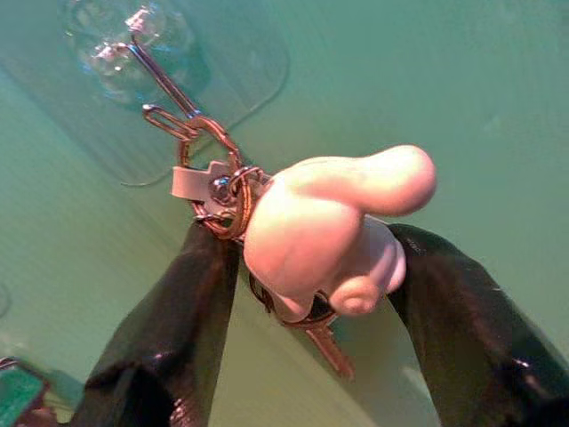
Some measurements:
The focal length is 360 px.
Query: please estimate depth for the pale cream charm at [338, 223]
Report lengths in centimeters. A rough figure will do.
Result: 7 centimeters.
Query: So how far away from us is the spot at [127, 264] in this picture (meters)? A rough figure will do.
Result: 0.11 meters.
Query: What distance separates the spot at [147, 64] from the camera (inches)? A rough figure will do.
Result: 3 inches.
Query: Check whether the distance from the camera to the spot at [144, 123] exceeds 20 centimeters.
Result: No.
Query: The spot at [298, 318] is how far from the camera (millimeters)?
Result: 89 millimeters.
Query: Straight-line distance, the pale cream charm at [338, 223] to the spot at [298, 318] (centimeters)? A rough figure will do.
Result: 3 centimeters.
